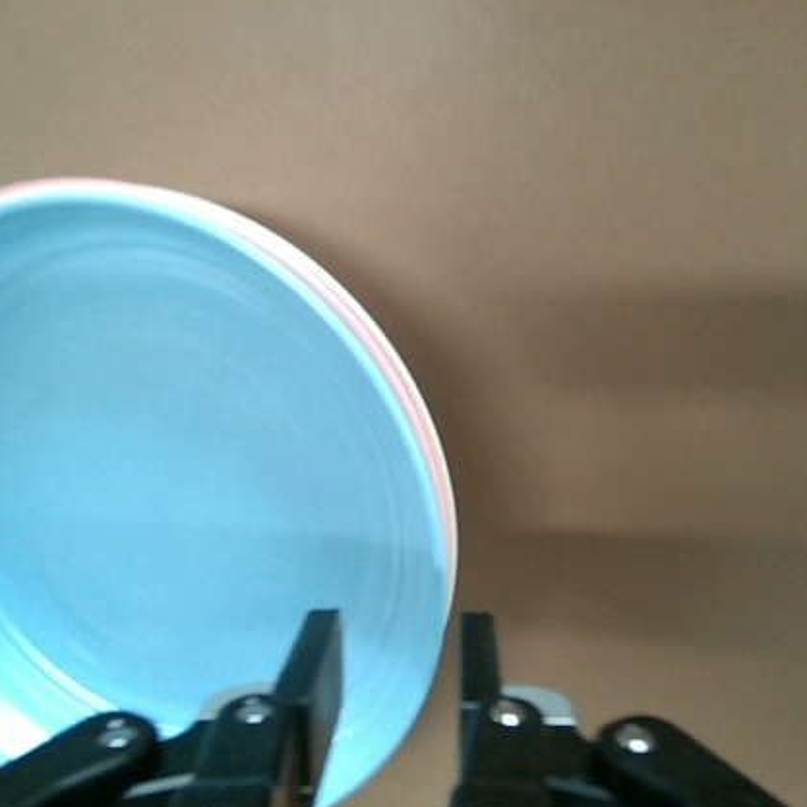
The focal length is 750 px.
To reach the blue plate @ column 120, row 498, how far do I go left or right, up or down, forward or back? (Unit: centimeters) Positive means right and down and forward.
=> (-9.2, -1.7, +7.2)
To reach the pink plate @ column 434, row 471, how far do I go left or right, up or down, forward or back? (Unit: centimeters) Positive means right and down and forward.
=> (+0.7, -3.4, +3.3)
